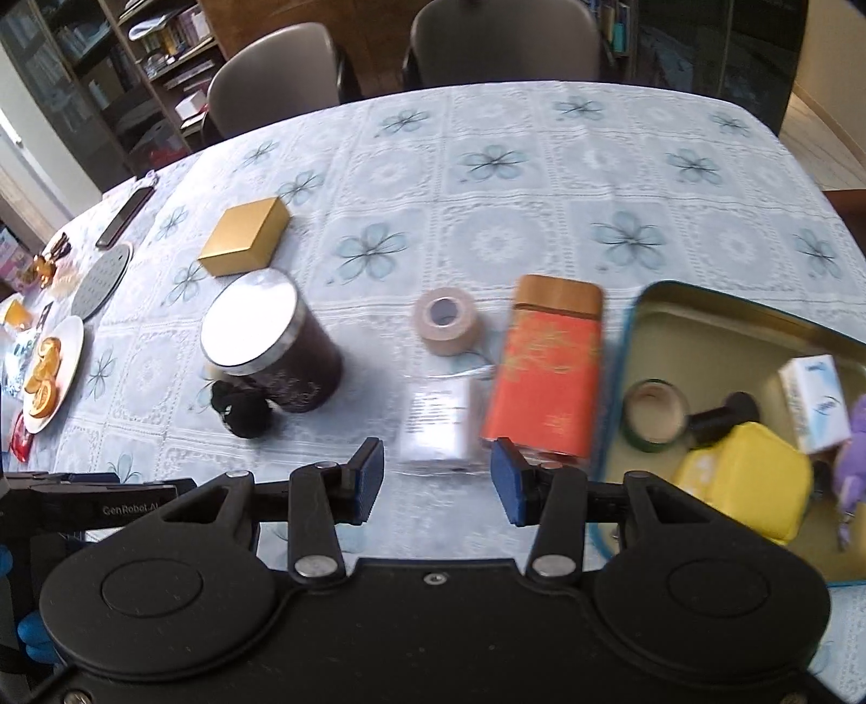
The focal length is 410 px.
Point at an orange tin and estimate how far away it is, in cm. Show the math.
Pixel: (547, 379)
Edge pixels: (501, 358), (599, 381)
Apparent size = √((599 - 501)² + (381 - 358)²) = 101 px
True size ≈ 5.9 cm
Depth = focal length · true size / apparent size = 410 · 5.9 / 101 = 24.0 cm
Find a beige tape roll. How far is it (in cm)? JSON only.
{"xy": [447, 320], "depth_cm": 30.4}
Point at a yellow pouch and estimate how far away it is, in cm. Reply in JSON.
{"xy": [742, 488], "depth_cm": 16.0}
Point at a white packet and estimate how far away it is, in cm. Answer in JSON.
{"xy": [436, 423], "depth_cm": 25.9}
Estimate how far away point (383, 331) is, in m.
0.335
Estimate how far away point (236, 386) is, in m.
0.303
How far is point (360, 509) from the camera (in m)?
0.098
